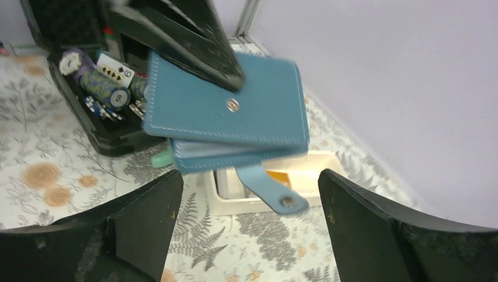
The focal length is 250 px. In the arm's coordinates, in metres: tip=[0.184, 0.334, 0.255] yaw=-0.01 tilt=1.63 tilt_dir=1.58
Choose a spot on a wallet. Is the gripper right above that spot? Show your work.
Wallet: pixel (229, 128)
Where the gripper would land: (242, 186)
Gap right in the image ≈ -0.017 m
Gap up in the image ≈ 0.023 m
Image right, in the arm's axes = (cos(yaw), sin(yaw)) = (cos(-0.01), sin(-0.01)) = (1.000, -0.010)
Image up, in the arm's axes = (-sin(yaw), cos(yaw)) = (0.010, 1.000)
Move = gap right × image right + gap up × image up = -0.017 × (1.000, -0.010) + 0.023 × (0.010, 1.000) = (-0.017, 0.023) m
Goal = tip + move = (0.184, 0.334) + (-0.017, 0.023) = (0.167, 0.357) m
Distance to move = √((-0.017)² + 0.023²) = 0.029 m
Lined up (within 0.02 m)? 0.029 ≥ 0.02, so no
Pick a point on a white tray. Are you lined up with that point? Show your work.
White tray: pixel (229, 202)
Where the gripper would land: (242, 186)
Gap right in the image ≈ 0.041 m (as if seen from straight overhead; perspective puts the point's pixel left of the landing spot)
Gap up in the image ≈ 0.097 m (as if seen from straight overhead; perspective puts the point's pixel below the landing spot)
Image right, in the arm's axes = (cos(yaw), sin(yaw)) = (cos(-0.01), sin(-0.01)) = (1.000, -0.010)
Image up, in the arm's axes = (-sin(yaw), cos(yaw)) = (0.010, 1.000)
Move = gap right × image right + gap up × image up = 0.041 × (1.000, -0.010) + 0.097 × (0.010, 1.000) = (0.042, 0.097) m
Goal = tip + move = (0.184, 0.334) + (0.042, 0.097) = (0.226, 0.431) m
Distance to move = √(0.042² + 0.097²) = 0.106 m
Lined up (within 0.02 m)? 0.106 ≥ 0.02, so no
